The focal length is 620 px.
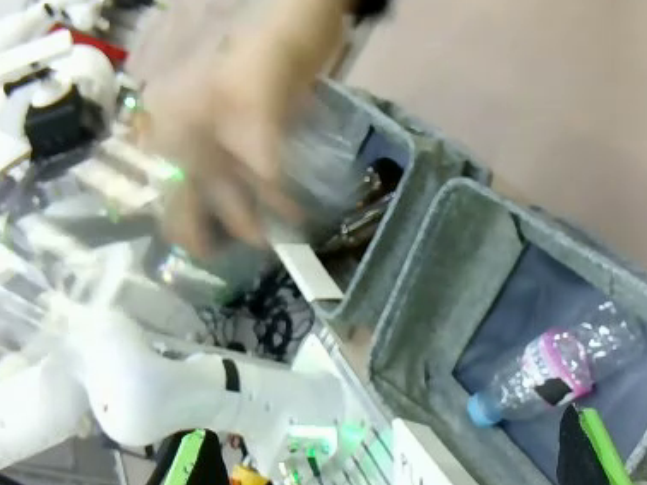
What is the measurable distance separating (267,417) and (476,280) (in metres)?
0.45

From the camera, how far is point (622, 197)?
517 millimetres

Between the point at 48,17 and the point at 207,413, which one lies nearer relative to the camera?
the point at 207,413

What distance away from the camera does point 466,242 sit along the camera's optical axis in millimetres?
585

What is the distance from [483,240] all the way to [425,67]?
335 millimetres

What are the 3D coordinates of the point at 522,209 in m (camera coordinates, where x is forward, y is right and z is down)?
(0.480, 0.158, -0.027)

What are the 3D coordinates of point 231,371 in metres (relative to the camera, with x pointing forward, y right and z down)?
(0.897, -0.136, 0.187)

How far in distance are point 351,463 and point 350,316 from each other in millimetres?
335

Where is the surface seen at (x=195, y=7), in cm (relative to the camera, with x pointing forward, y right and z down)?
(202.0, -44.3, -80.6)

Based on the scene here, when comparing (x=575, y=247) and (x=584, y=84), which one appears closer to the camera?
(x=575, y=247)

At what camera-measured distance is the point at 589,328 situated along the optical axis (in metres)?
0.48

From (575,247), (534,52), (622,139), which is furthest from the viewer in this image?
(534,52)

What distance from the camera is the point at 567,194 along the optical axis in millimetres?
571

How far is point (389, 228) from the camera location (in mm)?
628

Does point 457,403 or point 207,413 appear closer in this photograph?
point 457,403

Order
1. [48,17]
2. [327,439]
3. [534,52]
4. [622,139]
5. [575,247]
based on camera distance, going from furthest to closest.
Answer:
1. [48,17]
2. [327,439]
3. [534,52]
4. [622,139]
5. [575,247]

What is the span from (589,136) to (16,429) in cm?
80.8

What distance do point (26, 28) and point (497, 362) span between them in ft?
5.46

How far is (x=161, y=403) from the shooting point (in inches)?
30.59

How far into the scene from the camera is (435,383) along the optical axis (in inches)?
24.19

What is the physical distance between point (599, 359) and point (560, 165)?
21.7cm

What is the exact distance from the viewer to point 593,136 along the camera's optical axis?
0.56 meters

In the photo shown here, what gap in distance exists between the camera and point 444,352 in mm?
614
